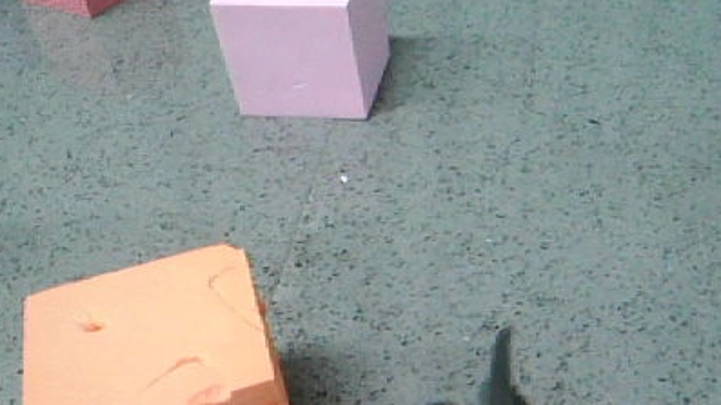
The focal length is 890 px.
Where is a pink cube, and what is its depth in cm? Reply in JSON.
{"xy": [298, 9], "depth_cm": 39.0}
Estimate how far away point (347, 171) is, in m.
0.397
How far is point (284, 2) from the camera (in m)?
0.391
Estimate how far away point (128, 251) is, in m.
0.365
